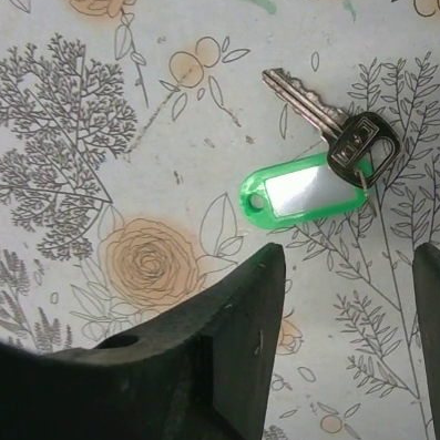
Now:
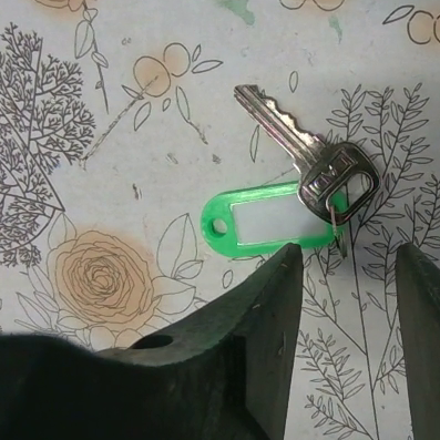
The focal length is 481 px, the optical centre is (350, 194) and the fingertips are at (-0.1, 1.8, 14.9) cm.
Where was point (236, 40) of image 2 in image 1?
[261, 29]
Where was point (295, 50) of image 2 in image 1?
[314, 33]
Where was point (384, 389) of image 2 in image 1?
[419, 343]
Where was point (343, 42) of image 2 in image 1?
[357, 22]
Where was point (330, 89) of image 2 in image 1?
[349, 65]
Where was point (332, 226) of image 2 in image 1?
[362, 190]
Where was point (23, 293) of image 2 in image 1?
[77, 284]
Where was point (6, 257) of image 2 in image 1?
[60, 252]
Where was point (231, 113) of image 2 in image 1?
[260, 96]
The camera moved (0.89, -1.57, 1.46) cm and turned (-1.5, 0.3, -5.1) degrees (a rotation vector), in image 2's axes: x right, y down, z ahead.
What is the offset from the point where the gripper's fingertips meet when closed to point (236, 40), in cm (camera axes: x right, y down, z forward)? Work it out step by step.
Same point in image 1: (261, 29)
Lens distortion: small
With the camera's turn undone = (261, 29) rotated by (1.5, -0.3, 5.1) degrees = (273, 7)
Parallax in x = 273 - 236 = 37 px
Pixels from centre = 273 - 350 = -77 px
Depth = (focal length · move right - pixels from centre · move ahead) / parallax = (481 · 0.89 - (-77) · 1.46) / 37 = (428.09 - (-112.42)) / 37 = 540.51 / 37 = 14.6 cm
Right of the camera = (x - centre x) · depth / focal length = (236 - 350) · 14.6 / 481 = -3.5 cm
Down from the camera = (y - centre y) · depth / focal length = (40 - 194) · 14.6 / 481 = -4.7 cm
Offset = (right, down, depth) - fingertips = (-3.5, -4.7, 14.6) - (-0.1, 1.8, 14.9) = (-3.4, -6.5, -0.3) cm
Between the fingers? no
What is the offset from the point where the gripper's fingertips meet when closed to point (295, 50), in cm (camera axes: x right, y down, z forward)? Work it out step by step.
Same point in image 1: (314, 33)
Lens distortion: small
With the camera's turn undone = (314, 33) rotated by (1.5, -0.3, 5.1) degrees = (326, 16)
Parallax in y = 16 - 50 = -34 px
Pixels from centre = 16 - 194 = -178 px
Depth = (focal length · move down - pixels from centre · move ahead) / parallax = (481 · (-1.57) - (-178) · 1.46) / (-34) = (-755.17 - (-259.88)) / (-34) = -495.29 / (-34) = 14.6 cm
Right of the camera = (x - centre x) · depth / focal length = (295 - 350) · 14.6 / 481 = -1.7 cm
Down from the camera = (y - centre y) · depth / focal length = (50 - 194) · 14.6 / 481 = -4.4 cm
Offset = (right, down, depth) - fingertips = (-1.7, -4.4, 14.6) - (-0.1, 1.8, 14.9) = (-1.6, -6.2, -0.3) cm
Between the fingers? no
